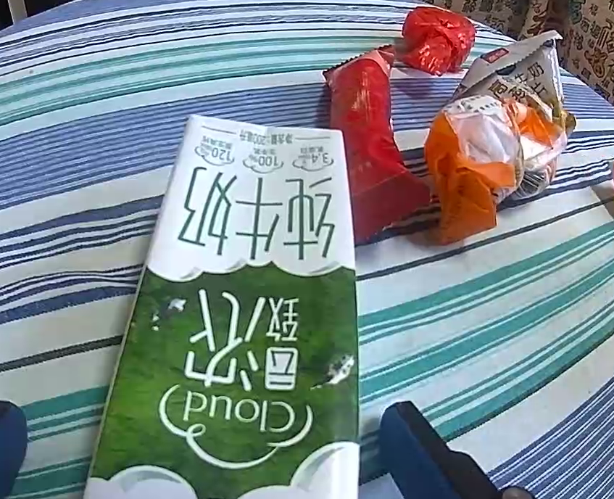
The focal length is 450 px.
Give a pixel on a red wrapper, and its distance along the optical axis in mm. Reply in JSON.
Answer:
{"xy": [374, 151], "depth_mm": 157}

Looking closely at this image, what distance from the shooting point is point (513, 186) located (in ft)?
0.511

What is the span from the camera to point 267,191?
0.114 m

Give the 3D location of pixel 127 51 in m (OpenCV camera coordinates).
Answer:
(-0.104, -0.125, 0.237)

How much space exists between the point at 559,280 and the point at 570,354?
0.037 m

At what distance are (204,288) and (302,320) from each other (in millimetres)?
23

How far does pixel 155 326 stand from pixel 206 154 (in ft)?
0.173

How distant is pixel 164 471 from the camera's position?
7.2 cm

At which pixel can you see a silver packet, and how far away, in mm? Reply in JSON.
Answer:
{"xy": [512, 71], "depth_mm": 217}

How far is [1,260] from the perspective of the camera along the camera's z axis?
128 mm

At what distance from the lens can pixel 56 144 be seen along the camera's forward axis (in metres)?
0.172

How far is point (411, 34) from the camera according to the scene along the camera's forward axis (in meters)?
0.267

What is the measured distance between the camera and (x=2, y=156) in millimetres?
162

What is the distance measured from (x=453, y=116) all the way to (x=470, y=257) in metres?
0.056

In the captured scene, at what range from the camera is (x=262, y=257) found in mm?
102

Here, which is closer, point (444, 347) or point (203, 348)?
point (203, 348)

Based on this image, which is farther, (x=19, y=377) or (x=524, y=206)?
(x=524, y=206)

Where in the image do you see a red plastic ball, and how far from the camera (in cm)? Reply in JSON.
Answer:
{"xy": [436, 38], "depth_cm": 25.0}

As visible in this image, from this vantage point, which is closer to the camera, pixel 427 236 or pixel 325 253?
pixel 325 253

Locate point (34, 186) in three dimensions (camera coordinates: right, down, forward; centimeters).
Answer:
(-10.9, -2.8, 15.3)
